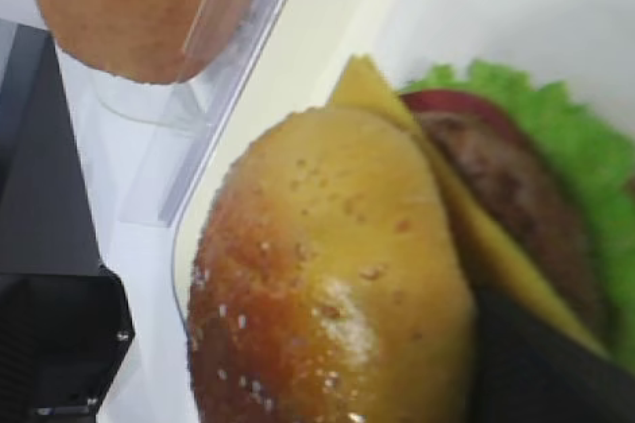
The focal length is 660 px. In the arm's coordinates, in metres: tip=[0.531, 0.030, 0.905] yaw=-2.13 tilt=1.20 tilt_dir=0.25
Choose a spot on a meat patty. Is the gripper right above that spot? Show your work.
Meat patty: pixel (508, 178)
Going straight down, the gripper lands at: (250, 314)
Gap right in the image ~ 0.028 m
Gap up in the image ~ 0.026 m
Image right, in the arm's axes = (cos(yaw), sin(yaw)) = (cos(-2.13), sin(-2.13)) = (-0.531, -0.848)
Image up, in the arm's axes = (-sin(yaw), cos(yaw)) = (0.848, -0.531)
Move = gap right * image right + gap up * image up = 0.028 * (-0.531, -0.848) + 0.026 * (0.848, -0.531) = (0.007, -0.038) m
New position = tip + move = (0.531, 0.030) + (0.007, -0.038) = (0.538, -0.008) m
Length of the move = sqrt(0.007**2 + (-0.038)**2) = 0.039 m
Lined up (within 0.02 m)? 0.039 >= 0.02, so no
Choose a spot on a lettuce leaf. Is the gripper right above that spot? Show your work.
Lettuce leaf: pixel (592, 158)
Going straight down, the gripper lands at: (250, 314)
Gap right in the image ~ 0.033 m
Gap up in the image ~ 0.031 m
Image right, in the arm's axes = (cos(yaw), sin(yaw)) = (cos(-2.13), sin(-2.13)) = (-0.531, -0.848)
Image up, in the arm's axes = (-sin(yaw), cos(yaw)) = (0.848, -0.531)
Move = gap right * image right + gap up * image up = 0.033 * (-0.531, -0.848) + 0.031 * (0.848, -0.531) = (0.009, -0.044) m
New position = tip + move = (0.531, 0.030) + (0.009, -0.044) = (0.540, -0.014) m
Length of the move = sqrt(0.009**2 + (-0.044)**2) = 0.045 m
Lined up (within 0.02 m)? 0.045 >= 0.02, so no
